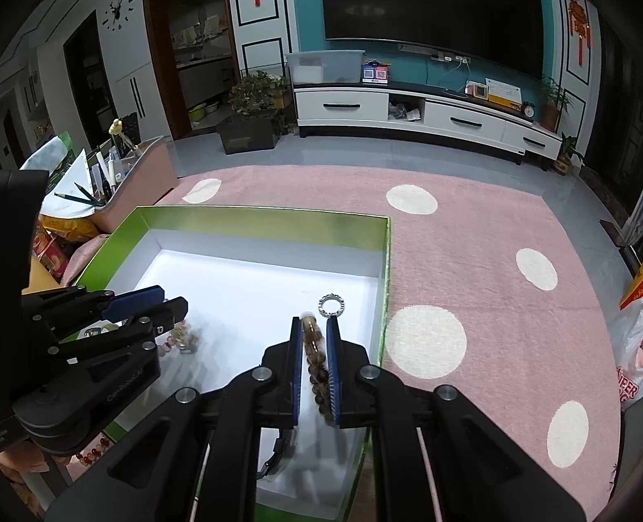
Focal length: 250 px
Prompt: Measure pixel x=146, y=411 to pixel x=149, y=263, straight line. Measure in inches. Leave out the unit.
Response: 7.2

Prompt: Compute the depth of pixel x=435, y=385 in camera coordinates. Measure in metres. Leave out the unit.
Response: 0.164

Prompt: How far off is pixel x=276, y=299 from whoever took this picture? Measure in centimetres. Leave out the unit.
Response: 22.7

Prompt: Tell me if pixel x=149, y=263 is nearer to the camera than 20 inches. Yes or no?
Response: Yes.

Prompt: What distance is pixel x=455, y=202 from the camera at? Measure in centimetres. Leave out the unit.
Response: 31.8

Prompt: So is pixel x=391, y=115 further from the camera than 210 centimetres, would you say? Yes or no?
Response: No.

